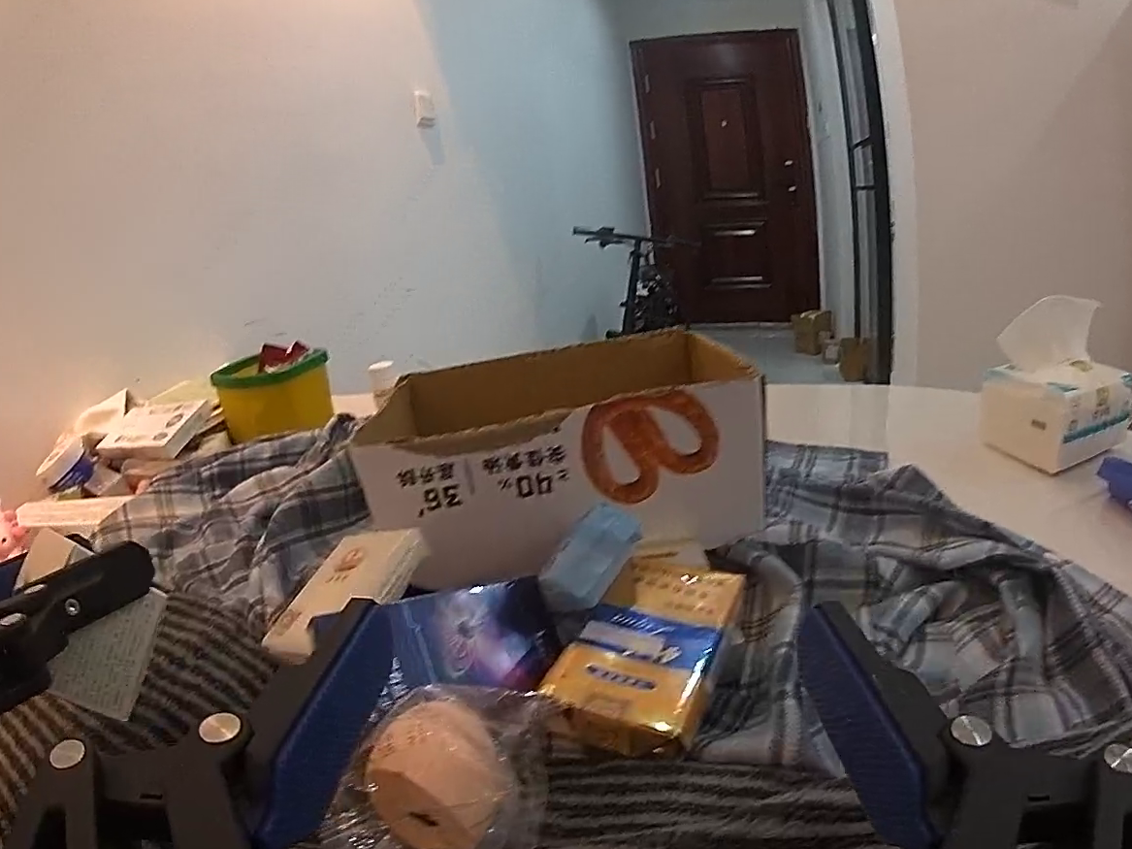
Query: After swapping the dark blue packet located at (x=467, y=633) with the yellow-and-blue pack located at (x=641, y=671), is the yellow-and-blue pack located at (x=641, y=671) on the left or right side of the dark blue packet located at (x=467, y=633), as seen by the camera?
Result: left
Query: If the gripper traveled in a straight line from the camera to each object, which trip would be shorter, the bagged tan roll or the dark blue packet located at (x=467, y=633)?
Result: the bagged tan roll
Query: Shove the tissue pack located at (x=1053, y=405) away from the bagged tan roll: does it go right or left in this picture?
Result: right
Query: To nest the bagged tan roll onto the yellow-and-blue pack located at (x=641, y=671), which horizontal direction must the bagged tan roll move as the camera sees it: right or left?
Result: right
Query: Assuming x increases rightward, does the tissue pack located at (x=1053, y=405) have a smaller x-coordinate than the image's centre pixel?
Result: no
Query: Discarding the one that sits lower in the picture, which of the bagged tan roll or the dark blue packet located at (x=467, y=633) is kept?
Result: the dark blue packet
